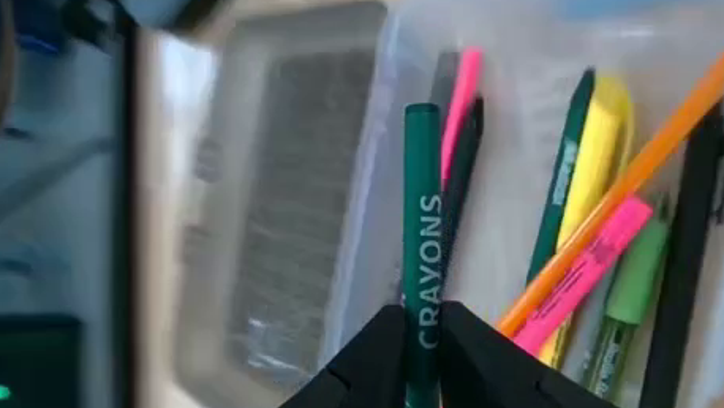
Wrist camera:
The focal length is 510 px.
the green pencil seen at column 421, row 252 depth value	0.097 meters
the shaft seen at column 418, row 366 vs the spot at column 271, row 283 nearer camera	the shaft seen at column 418, row 366
distance from camera to the spot at column 388, row 234	0.217 meters
